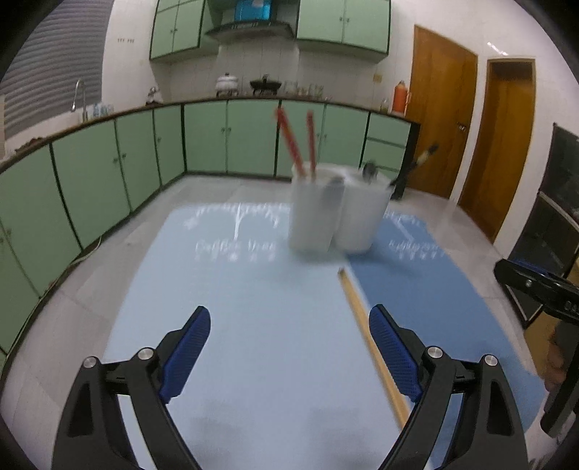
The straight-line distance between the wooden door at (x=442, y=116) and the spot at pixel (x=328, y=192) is 2.605 m.
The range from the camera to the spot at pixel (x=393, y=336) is 0.082 m.
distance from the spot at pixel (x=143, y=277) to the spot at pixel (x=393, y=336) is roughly 0.321 m
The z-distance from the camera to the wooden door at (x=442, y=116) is 1.733 m.
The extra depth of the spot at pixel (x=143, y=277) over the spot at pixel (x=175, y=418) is 0.134 m.
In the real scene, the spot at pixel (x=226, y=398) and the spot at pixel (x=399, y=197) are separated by 2.151 m, point to point.
